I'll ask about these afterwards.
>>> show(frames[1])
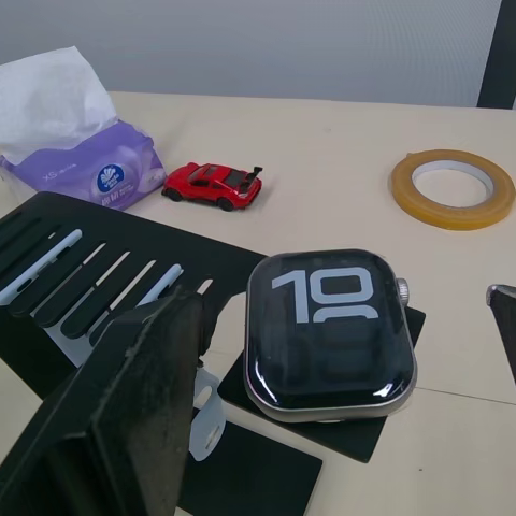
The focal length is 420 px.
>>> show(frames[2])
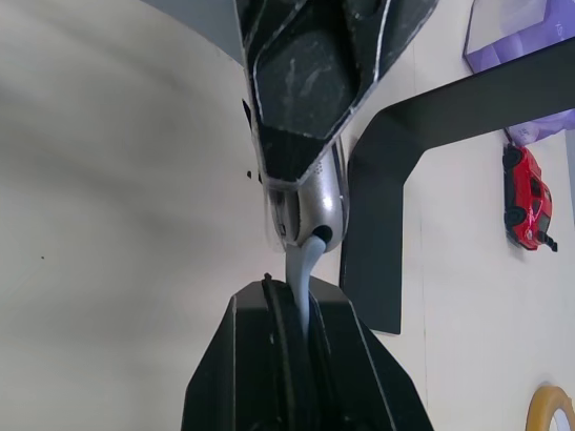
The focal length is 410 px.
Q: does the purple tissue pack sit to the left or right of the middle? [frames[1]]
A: Left.
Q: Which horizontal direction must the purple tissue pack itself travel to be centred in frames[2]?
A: Left.
